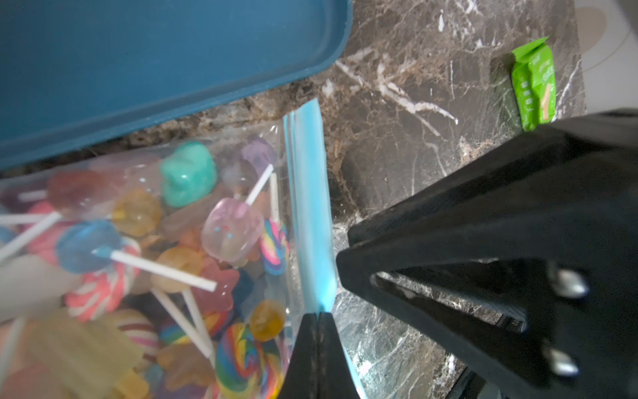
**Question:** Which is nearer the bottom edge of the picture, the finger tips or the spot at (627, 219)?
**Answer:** the finger tips

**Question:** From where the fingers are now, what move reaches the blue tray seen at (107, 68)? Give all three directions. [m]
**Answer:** 0.074 meters left / 0.091 meters up / 0.028 meters forward

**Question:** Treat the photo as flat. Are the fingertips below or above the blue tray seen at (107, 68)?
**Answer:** below

